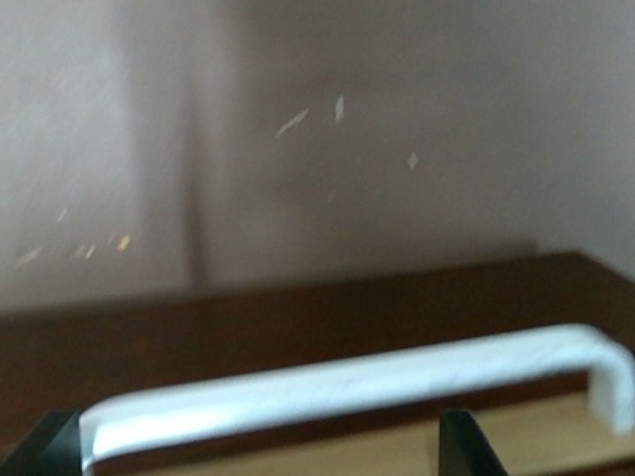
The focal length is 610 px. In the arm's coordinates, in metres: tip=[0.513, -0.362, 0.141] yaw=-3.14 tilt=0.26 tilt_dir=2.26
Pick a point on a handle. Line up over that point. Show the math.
Handle: pixel (161, 416)
Going straight down, the gripper lands at: (259, 424)
Gap right in the image ≈ -0.026 m
Gap up in the image ≈ 0.005 m
Image right, in the arm's axes = (cos(yaw), sin(yaw)) = (cos(-3.14), sin(-3.14)) = (-1.000, -0.002)
Image up, in the arm's axes = (-sin(yaw), cos(yaw)) = (0.002, -1.000)
Move = gap right · image right + gap up · image up = -0.026 · (-1.000, -0.002) + 0.005 · (0.002, -1.000) = (0.026, -0.005) m
Target = tip + move = (0.513, -0.362) + (0.026, -0.005) = (0.539, -0.367) m
Length of the move = √(0.026² + (-0.005)²) = 0.026 m
Lined up before the move (within 0.02 m)? 0.026 ≥ 0.02, so no
